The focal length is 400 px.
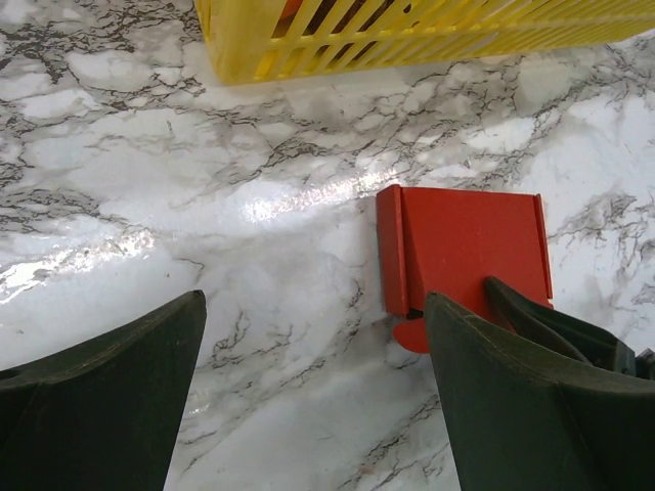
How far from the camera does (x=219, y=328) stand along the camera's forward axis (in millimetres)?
232

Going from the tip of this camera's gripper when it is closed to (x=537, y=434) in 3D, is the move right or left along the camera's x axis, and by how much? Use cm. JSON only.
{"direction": "right", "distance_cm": 4.2}

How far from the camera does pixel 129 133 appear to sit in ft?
0.72

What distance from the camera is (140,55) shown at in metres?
0.22

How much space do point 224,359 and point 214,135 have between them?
0.13m

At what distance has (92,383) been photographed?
8.0cm

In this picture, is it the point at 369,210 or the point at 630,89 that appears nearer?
the point at 369,210

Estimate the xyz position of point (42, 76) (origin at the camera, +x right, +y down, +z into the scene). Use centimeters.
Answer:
(-14.8, -9.0, 20.4)

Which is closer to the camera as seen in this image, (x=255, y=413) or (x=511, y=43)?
(x=255, y=413)

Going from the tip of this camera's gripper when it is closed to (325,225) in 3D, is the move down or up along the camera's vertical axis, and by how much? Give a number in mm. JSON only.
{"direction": "up", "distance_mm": 35}

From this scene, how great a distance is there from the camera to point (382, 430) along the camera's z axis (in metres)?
0.27

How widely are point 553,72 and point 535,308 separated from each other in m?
0.23

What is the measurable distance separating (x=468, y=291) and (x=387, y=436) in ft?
0.37

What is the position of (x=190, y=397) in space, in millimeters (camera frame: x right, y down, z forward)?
(-78, 83, 224)

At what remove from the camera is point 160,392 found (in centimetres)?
11.1

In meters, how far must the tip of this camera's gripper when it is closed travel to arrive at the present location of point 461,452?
0.07

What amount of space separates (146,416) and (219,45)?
0.17 meters

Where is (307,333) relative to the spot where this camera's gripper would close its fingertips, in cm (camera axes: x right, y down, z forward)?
(-0.8, 3.4, 10.3)

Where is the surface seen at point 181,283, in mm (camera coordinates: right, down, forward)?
(-84, 19, 225)

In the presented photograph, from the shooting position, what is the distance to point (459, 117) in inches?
12.07

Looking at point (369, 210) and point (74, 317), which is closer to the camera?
point (74, 317)

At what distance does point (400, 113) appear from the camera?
0.940ft

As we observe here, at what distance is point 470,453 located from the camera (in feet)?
0.34

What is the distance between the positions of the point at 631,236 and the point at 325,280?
1.044 ft

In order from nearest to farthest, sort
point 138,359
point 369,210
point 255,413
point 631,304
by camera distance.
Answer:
point 138,359 < point 255,413 < point 369,210 < point 631,304

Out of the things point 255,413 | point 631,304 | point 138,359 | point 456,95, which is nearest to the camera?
point 138,359
